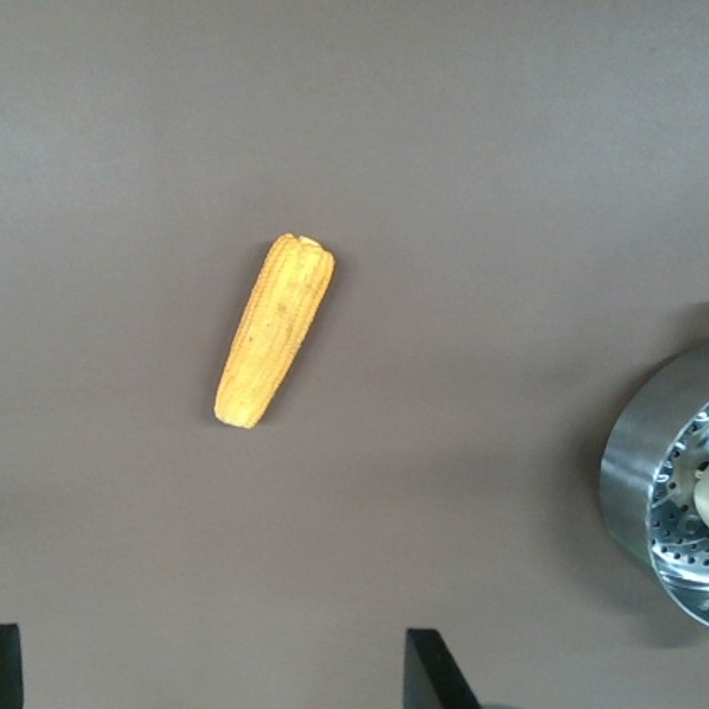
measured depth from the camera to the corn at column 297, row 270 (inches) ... 19.0
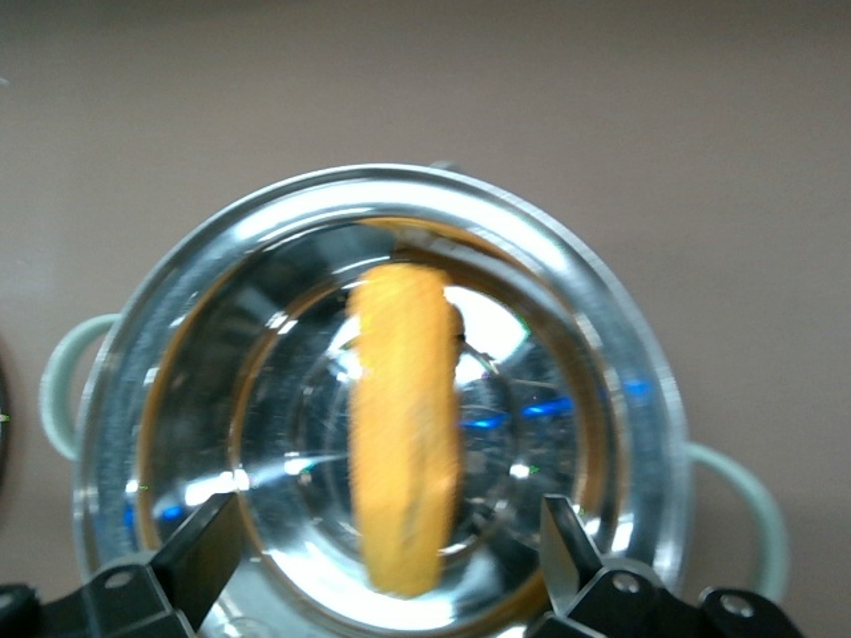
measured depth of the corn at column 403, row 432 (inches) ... 7.6
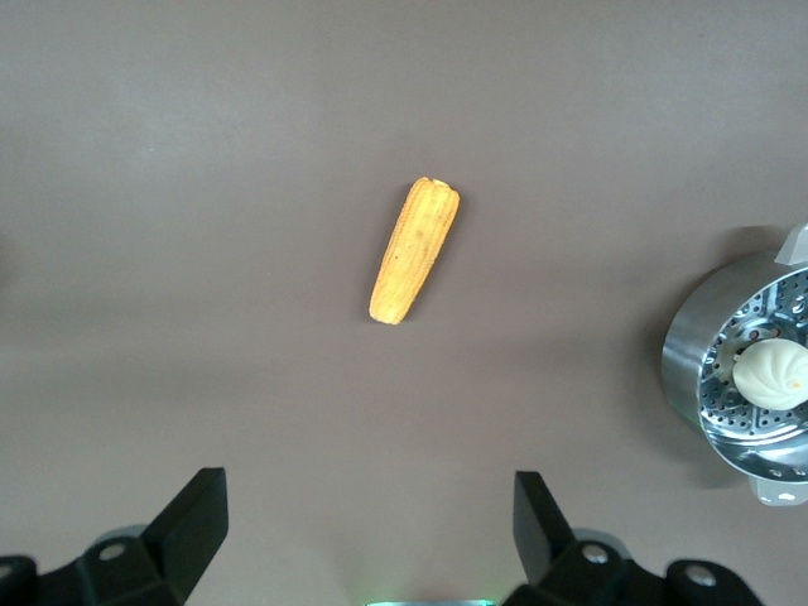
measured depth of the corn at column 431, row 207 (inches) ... 18.7
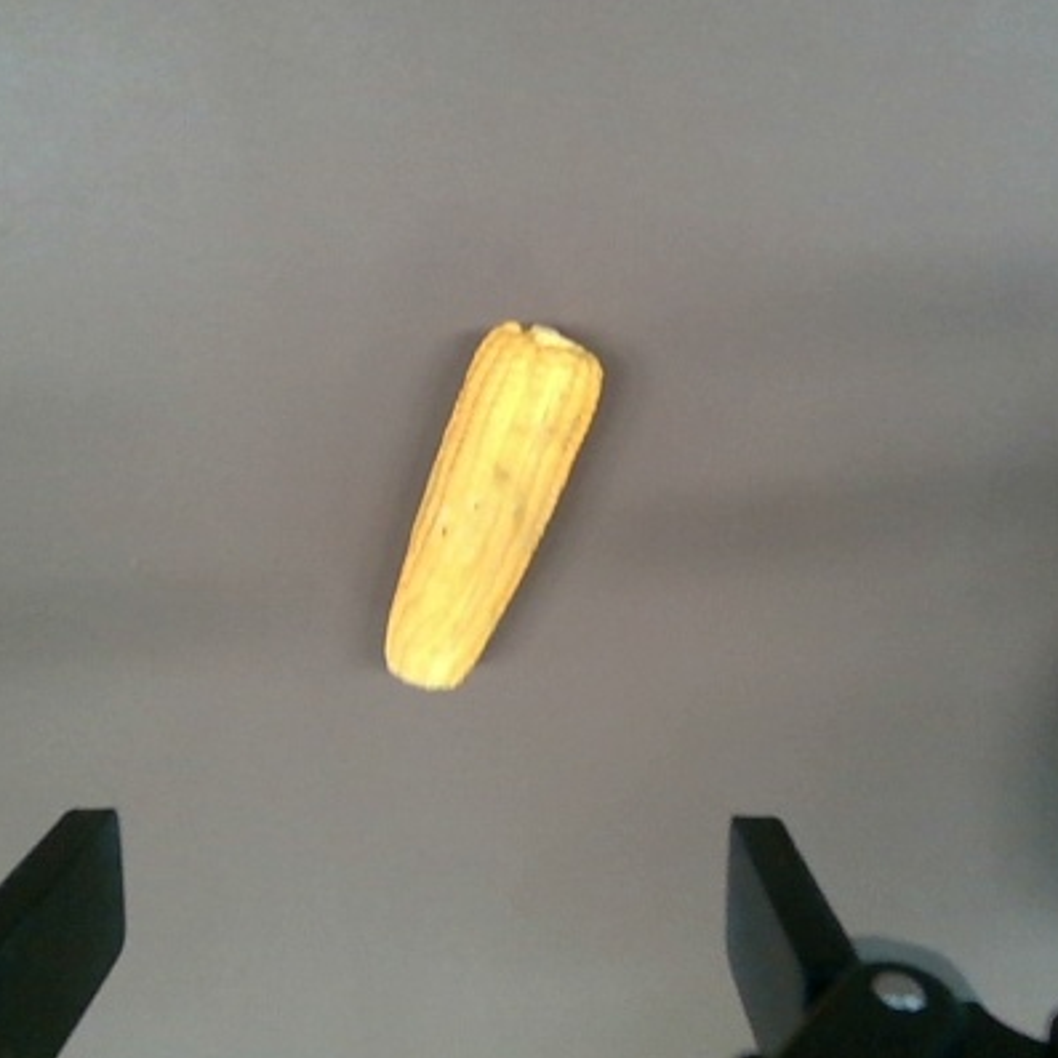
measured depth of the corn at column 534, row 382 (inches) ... 15.1
